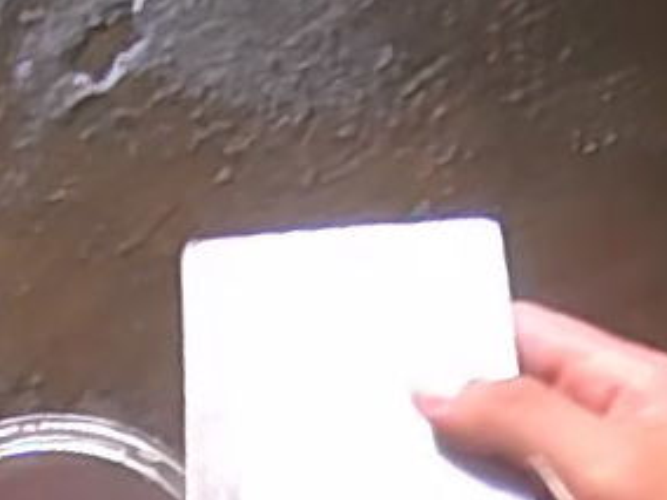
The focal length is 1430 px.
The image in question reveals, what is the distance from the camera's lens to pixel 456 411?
37.4 cm

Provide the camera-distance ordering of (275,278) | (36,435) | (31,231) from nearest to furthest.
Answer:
(275,278) < (36,435) < (31,231)

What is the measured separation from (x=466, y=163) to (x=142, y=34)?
0.658 feet

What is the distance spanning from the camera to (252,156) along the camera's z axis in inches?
31.49

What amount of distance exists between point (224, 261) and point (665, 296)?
389mm

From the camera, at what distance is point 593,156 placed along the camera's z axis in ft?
2.608

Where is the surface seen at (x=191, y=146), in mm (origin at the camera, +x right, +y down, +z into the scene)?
(-80, -58, 801)

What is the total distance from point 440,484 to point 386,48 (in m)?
0.469

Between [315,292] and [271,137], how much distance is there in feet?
1.250

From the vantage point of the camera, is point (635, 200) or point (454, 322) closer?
point (454, 322)

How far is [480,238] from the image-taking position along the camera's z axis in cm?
41.9

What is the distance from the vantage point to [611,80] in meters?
0.808

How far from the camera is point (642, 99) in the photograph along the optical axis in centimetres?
80.3

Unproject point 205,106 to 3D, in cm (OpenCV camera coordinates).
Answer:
(-7.2, -8.1, 80.8)

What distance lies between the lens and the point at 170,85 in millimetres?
813

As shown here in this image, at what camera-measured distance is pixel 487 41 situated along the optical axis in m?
0.824

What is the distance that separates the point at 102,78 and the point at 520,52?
238 mm

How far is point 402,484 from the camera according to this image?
0.389 m

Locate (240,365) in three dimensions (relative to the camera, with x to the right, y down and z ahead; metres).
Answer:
(-0.028, 0.034, 0.426)

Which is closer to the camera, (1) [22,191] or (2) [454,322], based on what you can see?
(2) [454,322]

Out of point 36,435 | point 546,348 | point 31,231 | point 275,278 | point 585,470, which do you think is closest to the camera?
point 585,470

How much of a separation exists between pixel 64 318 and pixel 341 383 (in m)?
0.382

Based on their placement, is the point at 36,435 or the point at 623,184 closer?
the point at 36,435
